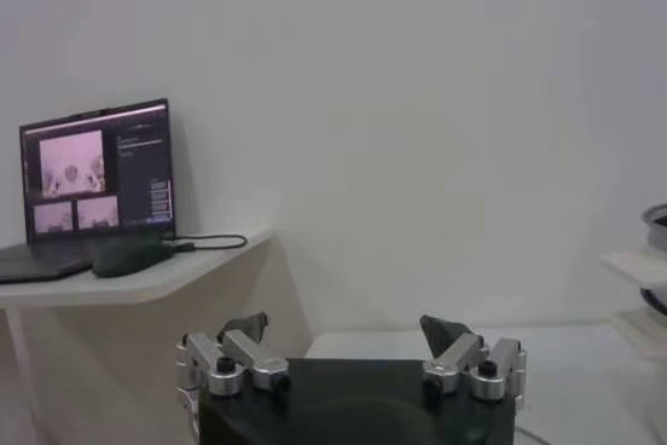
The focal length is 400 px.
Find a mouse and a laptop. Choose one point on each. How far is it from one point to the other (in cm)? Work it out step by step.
Mouse: at (133, 254), depth ≈ 47.9 cm
Laptop: at (96, 154), depth ≈ 74.8 cm
Offset across the image ≈ 26.7 cm
Depth offset = 74.8 - 47.9 = 26.9 cm
Straight-line distance = √(offset across the image² + depth offset²) = √(26.7² + 26.9²) = 37.9 cm
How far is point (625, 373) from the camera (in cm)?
50.2
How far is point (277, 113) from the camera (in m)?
0.699
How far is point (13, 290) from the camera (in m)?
0.457
